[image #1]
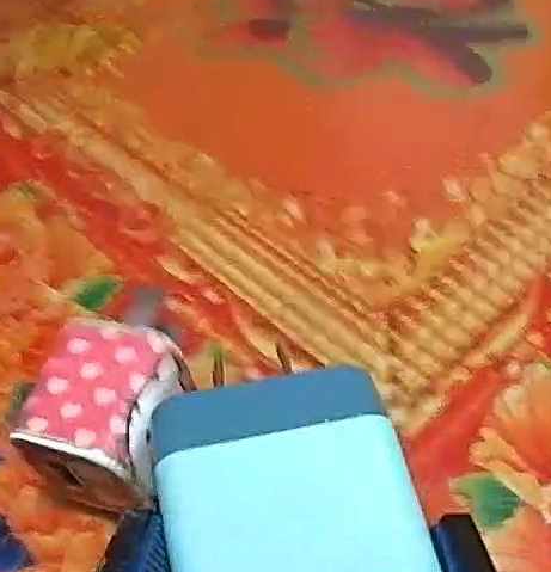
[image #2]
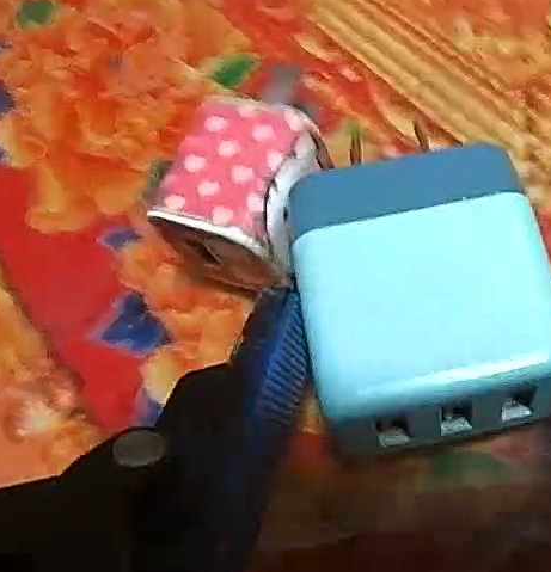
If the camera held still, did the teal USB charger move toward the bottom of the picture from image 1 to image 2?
no
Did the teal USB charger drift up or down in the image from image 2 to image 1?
down
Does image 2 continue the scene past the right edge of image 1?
no
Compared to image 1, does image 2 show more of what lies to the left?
yes
